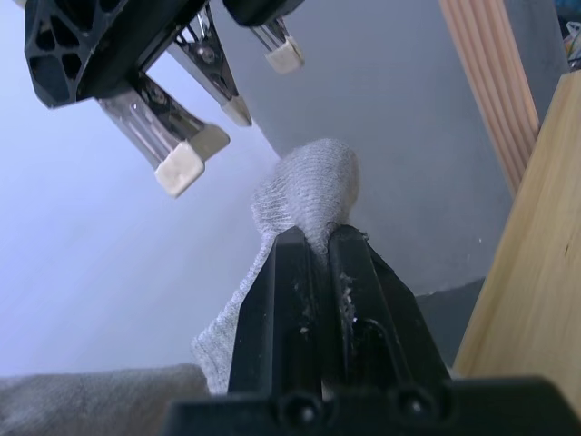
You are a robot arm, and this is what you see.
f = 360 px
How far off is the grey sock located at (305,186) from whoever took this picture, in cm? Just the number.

10.1

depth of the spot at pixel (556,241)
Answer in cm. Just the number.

24.2

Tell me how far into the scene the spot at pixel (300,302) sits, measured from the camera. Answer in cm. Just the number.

6.6

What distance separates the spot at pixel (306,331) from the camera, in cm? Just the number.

6.1

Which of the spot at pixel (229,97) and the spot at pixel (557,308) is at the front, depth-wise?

spot at pixel (229,97)

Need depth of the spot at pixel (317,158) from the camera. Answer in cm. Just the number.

10.6

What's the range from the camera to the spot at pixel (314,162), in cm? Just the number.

10.6

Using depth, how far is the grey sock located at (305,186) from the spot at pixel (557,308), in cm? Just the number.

20.3

